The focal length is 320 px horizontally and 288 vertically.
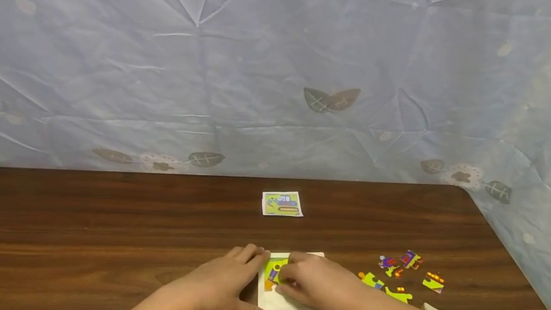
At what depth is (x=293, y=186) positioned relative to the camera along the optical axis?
2.185ft

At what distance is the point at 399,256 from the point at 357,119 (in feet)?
0.900

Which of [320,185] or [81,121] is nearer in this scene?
[81,121]

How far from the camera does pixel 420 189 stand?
2.271 ft

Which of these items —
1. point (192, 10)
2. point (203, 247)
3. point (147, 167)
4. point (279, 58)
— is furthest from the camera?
point (147, 167)

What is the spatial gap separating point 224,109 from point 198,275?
0.915 ft

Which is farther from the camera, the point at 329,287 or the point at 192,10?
the point at 192,10

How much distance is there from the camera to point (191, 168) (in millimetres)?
646

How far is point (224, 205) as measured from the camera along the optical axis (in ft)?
1.981

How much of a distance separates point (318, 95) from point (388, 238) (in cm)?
31.3

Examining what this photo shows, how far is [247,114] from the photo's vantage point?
0.537 metres

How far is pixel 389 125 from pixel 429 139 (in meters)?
0.097

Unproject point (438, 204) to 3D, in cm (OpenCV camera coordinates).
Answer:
(35.2, 11.6, 65.3)

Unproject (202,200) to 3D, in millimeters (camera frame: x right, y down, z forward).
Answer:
(-138, 95, 613)

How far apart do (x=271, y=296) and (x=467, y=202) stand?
1.609 feet

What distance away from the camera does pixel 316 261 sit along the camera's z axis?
411mm

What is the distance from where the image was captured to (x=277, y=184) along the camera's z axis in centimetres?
66.5

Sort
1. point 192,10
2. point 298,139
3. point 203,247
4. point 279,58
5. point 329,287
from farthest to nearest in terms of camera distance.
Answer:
point 298,139 > point 203,247 > point 279,58 > point 192,10 > point 329,287

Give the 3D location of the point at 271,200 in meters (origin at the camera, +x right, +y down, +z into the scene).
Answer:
(-0.008, 0.099, 0.616)

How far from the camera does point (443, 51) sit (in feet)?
1.519

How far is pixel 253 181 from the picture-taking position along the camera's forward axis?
2.188ft

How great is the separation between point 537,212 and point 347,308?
0.409m

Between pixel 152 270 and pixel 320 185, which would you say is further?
pixel 320 185
